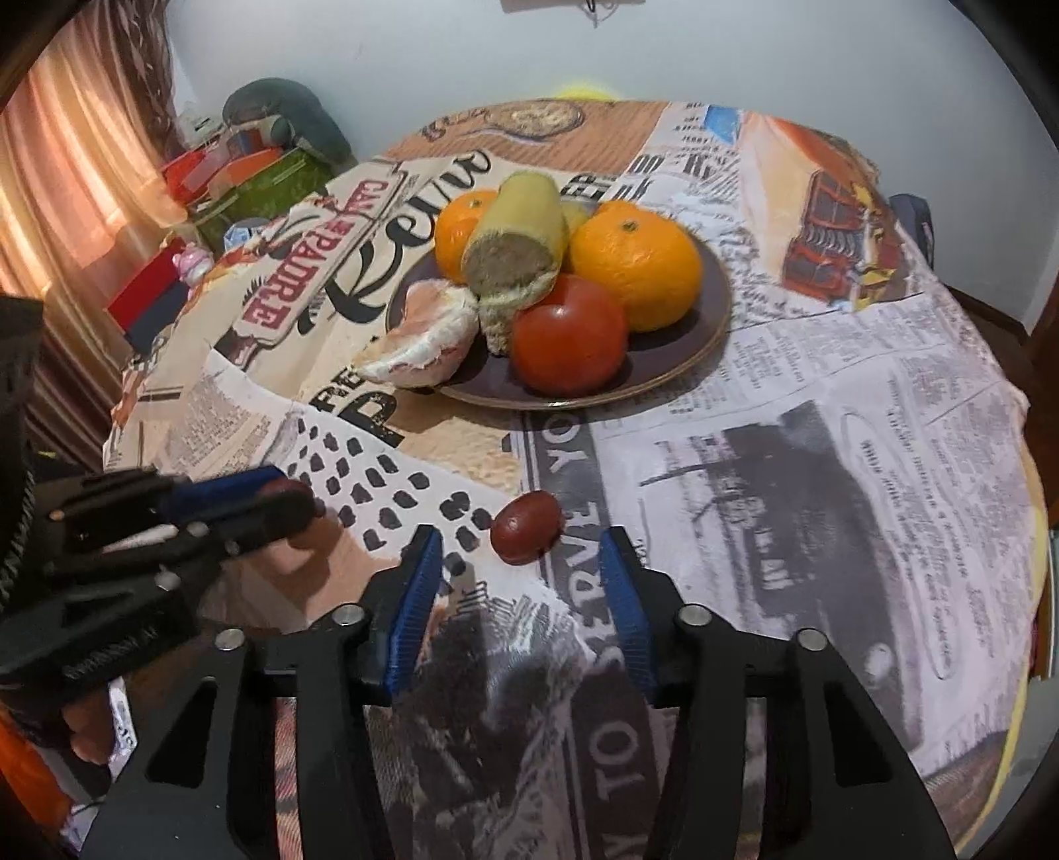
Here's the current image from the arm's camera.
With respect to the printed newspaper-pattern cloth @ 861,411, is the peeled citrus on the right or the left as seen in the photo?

Left

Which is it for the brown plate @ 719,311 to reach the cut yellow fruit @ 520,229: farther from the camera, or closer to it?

Closer

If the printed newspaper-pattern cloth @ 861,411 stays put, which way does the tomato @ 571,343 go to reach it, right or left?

Right

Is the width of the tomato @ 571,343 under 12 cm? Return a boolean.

True

